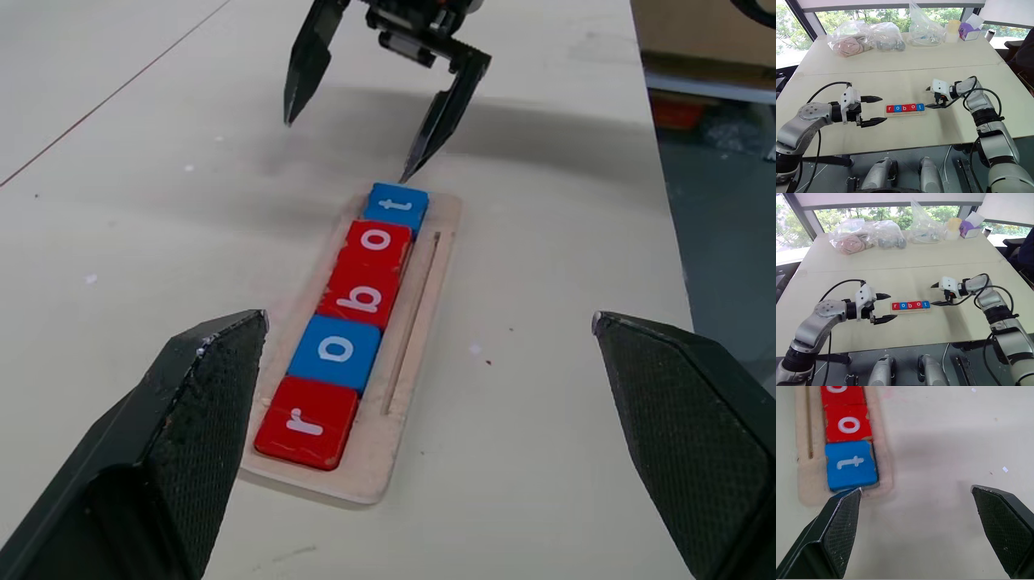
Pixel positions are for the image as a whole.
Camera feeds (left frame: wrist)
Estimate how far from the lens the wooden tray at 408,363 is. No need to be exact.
8 inches
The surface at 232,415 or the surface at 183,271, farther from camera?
the surface at 183,271
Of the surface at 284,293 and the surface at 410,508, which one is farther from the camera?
the surface at 284,293
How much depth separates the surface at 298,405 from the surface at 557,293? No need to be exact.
2 inches
